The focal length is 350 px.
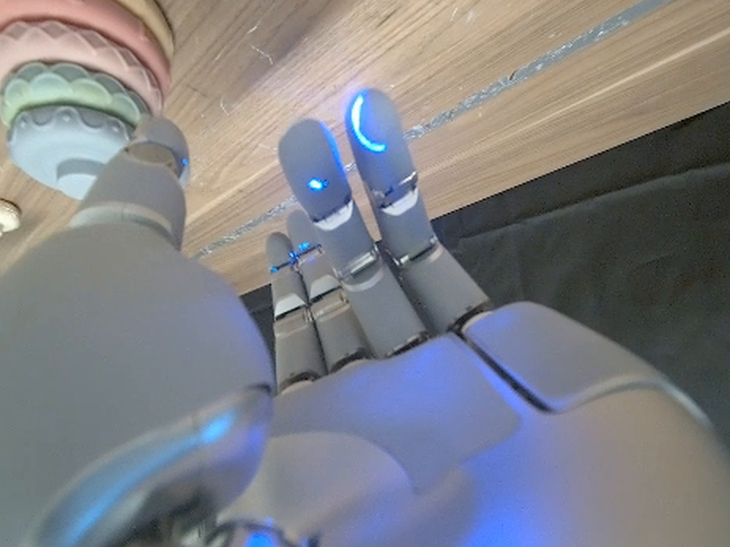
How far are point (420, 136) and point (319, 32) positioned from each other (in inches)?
6.47

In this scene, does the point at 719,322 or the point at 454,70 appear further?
the point at 719,322

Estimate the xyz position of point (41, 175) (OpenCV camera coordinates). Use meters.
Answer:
(-0.158, -0.044, 0.163)

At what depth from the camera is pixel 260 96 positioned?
27.3 centimetres

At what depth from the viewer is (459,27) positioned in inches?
10.07

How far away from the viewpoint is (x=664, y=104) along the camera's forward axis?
42.2 centimetres

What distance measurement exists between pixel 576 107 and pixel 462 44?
18.5 centimetres

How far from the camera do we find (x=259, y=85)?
26.2 centimetres

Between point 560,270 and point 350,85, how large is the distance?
385 mm

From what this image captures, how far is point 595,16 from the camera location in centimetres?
27.6

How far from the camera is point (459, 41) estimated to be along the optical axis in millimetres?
268

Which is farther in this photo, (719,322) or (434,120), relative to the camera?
(719,322)

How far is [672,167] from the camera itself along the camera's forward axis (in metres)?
0.473

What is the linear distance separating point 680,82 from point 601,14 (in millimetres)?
184

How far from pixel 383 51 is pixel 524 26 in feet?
0.342

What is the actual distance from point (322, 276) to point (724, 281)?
51.0 cm

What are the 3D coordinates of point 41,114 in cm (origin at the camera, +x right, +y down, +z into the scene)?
(-14.2, -6.4, 14.7)

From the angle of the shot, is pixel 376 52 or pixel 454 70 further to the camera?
pixel 454 70

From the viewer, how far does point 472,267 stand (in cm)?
57.1

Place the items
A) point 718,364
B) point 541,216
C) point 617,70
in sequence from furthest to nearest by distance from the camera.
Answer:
point 541,216 > point 718,364 > point 617,70

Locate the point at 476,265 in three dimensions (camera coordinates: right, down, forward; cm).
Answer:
(17.4, -1.1, 56.8)

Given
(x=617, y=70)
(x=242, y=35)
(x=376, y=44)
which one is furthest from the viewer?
(x=617, y=70)

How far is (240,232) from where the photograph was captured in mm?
497
